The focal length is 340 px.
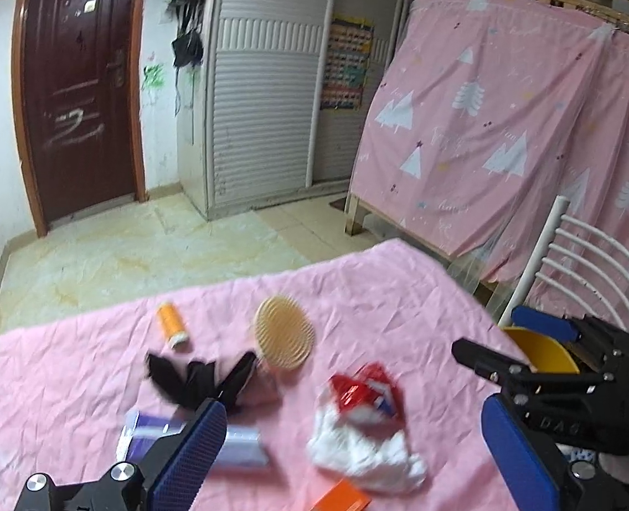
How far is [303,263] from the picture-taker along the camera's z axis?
175.4 centimetres

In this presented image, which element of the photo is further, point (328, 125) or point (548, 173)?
point (328, 125)

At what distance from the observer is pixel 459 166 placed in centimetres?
138.3

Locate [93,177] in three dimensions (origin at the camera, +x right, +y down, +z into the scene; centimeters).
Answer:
(-157.6, -61.1, 201.7)

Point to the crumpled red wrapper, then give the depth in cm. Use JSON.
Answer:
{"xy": [363, 393], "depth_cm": 22.2}

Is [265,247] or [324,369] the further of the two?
[265,247]

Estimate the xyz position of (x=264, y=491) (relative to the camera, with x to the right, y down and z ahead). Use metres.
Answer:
(-0.038, 0.155, 0.185)

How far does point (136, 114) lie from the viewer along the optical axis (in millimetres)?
1968

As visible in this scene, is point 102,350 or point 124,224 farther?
point 124,224

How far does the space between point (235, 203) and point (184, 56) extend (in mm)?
993

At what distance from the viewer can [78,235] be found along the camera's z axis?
1.89 m

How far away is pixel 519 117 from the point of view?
1.15 meters

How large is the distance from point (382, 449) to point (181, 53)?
193.6 cm

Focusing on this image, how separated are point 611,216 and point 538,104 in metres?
0.53

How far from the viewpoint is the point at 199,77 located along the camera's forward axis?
1.63 m

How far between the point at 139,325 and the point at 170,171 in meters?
2.36

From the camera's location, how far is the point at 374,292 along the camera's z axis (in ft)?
1.22

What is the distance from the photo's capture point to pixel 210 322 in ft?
1.03
